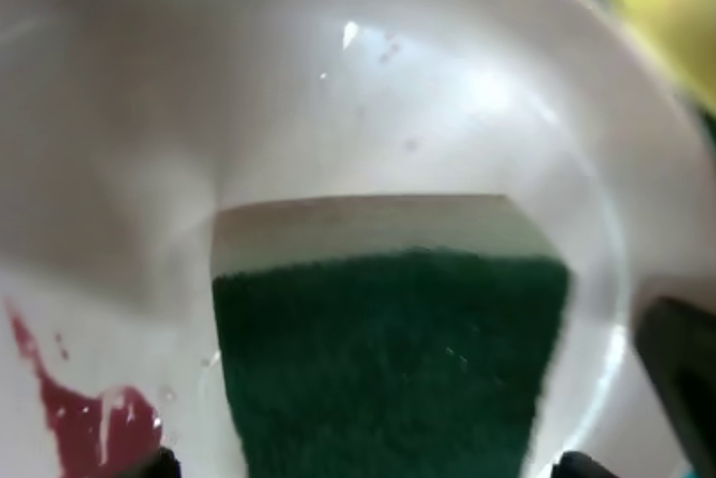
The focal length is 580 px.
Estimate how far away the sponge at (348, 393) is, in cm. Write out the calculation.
Real span ~ 5.1 cm
Opposite edges: (226, 393), (540, 393)
Apparent span = 540 - 226 = 314 px
Depth = focal length * real span / apparent span = 580 * 5.1 / 314 = 9.4 cm
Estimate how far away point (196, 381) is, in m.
0.120
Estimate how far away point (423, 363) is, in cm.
9.0
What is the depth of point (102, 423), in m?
0.121
